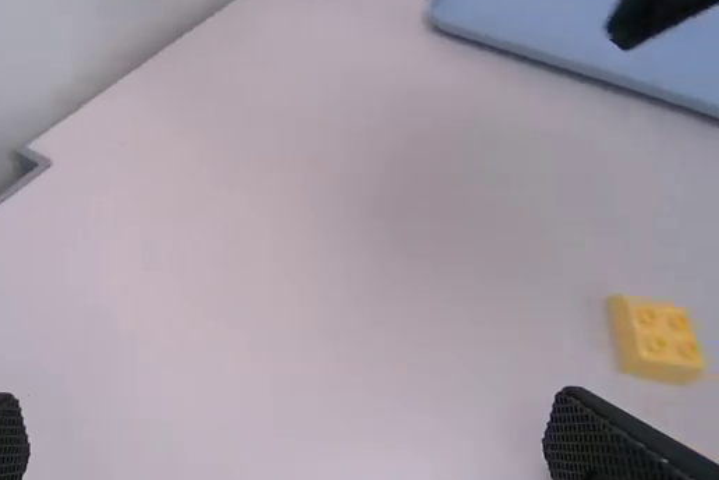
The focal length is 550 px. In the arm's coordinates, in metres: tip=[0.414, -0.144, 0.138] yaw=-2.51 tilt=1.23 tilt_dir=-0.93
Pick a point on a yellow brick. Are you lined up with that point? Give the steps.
Yellow brick: pixel (655, 336)
Going straight down, the gripper lands: below the picture
Error right in the picture ~ 0.186 m
Error up in the picture ~ 0.110 m
Picture right, in the arm's axes = (cos(yaw), sin(yaw)) = (cos(-2.51), sin(-2.51)) = (-0.807, -0.590)
Picture up, in the arm's axes = (-sin(yaw), cos(yaw)) = (0.590, -0.807)
Move = error right * picture right + error up * picture up = 0.186 * (-0.807, -0.590) + 0.110 * (0.590, -0.807) = (-0.085, -0.199) m
New position = tip + move = (0.414, -0.144) + (-0.085, -0.199) = (0.329, -0.343) m
Length of the move = sqrt((-0.085)**2 + (-0.199)**2) = 0.216 m
Lined up (within 0.02 m)? 0.216 >= 0.02, so no
